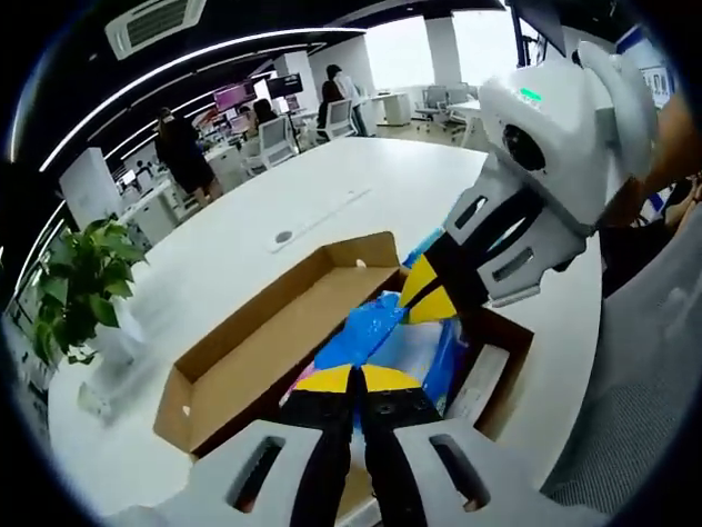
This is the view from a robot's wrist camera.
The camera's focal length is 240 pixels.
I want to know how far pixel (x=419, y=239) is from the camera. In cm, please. 40.1 cm
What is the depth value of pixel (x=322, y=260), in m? 0.360 m
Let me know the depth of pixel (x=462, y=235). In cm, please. 13.0 cm
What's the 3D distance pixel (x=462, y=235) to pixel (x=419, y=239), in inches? 10.9 in
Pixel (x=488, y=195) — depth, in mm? 119 mm
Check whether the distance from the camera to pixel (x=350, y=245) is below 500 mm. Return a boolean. true
